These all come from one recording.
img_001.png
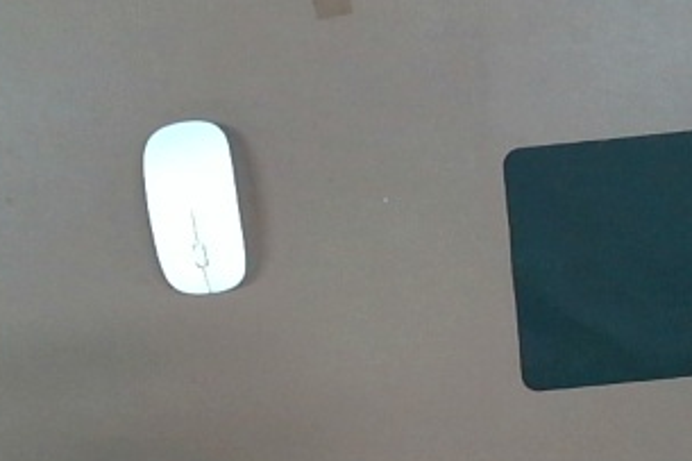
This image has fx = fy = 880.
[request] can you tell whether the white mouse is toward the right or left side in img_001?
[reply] Left.
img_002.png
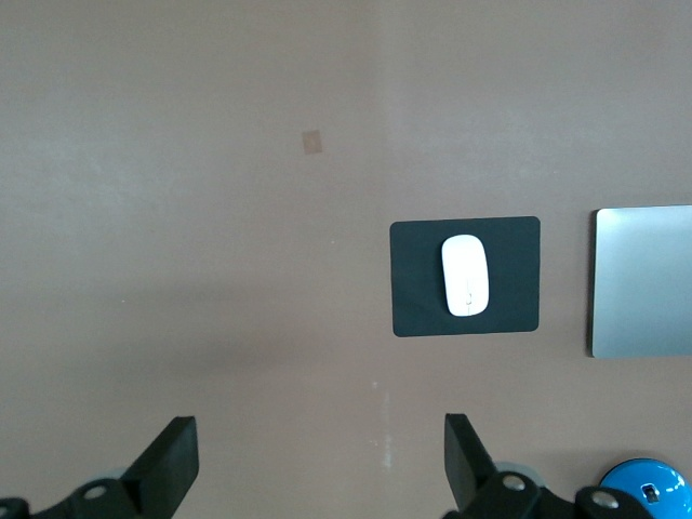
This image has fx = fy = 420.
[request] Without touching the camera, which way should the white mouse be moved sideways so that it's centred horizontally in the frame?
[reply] Left.
